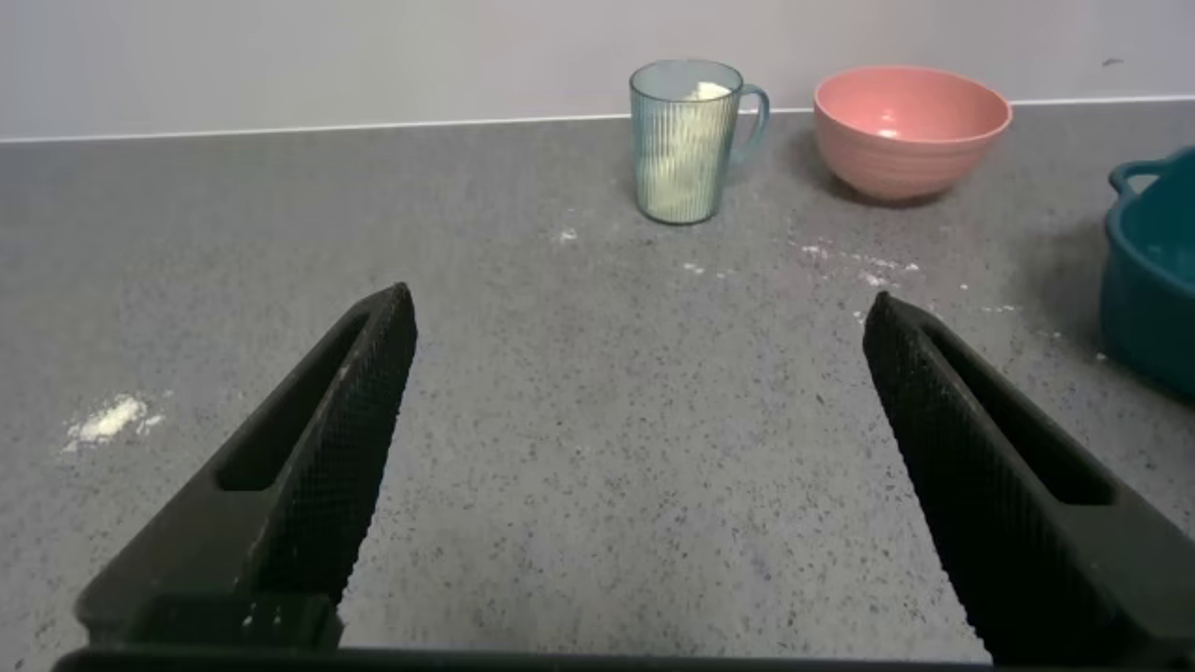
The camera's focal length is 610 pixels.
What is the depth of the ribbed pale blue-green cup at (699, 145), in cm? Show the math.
True size ~ 12.5 cm
Opposite edges: (699, 60), (699, 221)
Apparent size = 221 - 60 = 161 px
Depth = focal length * true size / apparent size = 610 * 12.5 / 161 = 47.4 cm
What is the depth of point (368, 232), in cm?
51.8
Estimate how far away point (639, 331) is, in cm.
41.1
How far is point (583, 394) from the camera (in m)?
0.372
